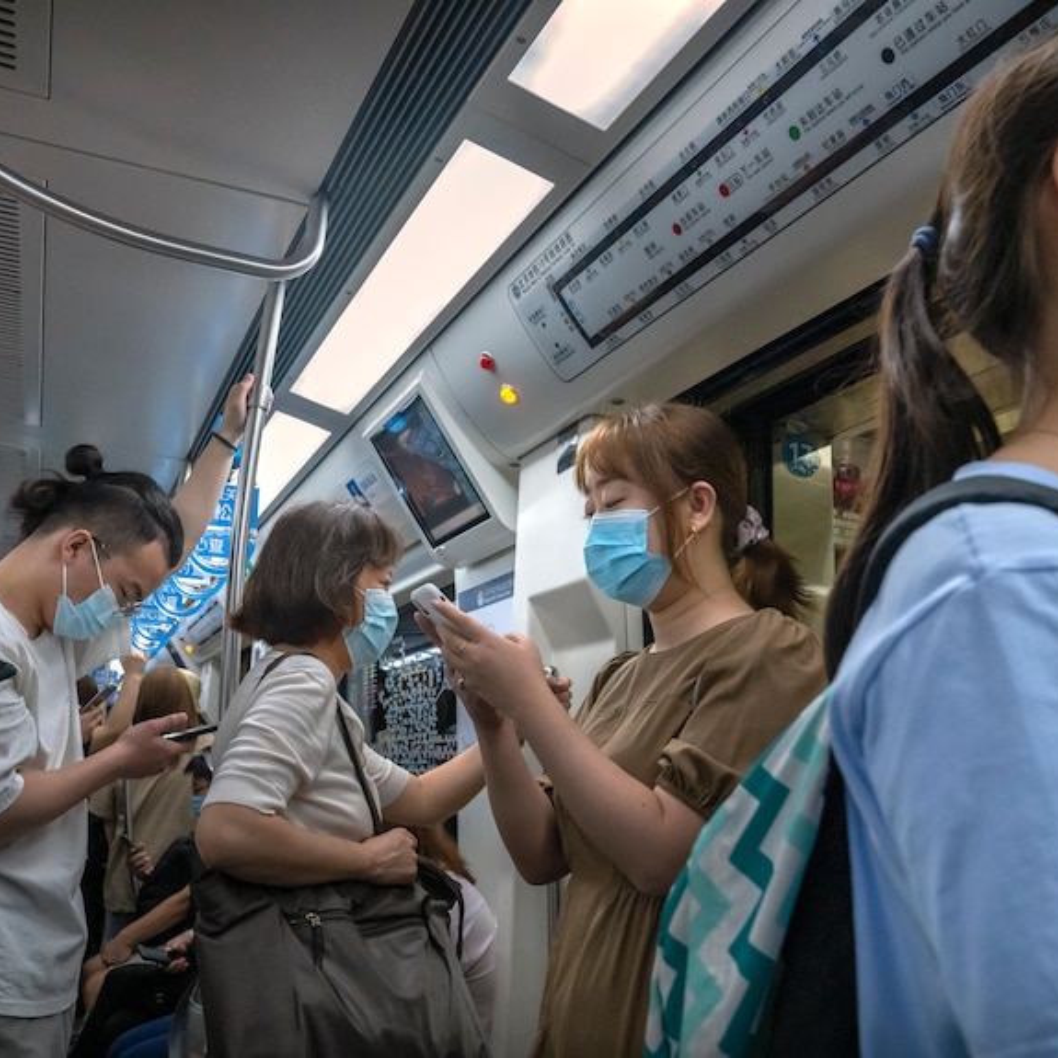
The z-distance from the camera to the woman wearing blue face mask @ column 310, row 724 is 1.58 meters.
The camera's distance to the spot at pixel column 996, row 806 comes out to 0.61 meters.
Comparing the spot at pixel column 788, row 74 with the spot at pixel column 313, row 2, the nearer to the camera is the spot at pixel column 788, row 74.
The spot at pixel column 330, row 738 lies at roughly 1.62 meters from the camera.
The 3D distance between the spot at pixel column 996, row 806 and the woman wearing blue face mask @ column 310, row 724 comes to 1.15 meters.
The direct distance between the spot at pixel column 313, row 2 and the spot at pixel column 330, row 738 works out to 1.20 meters.
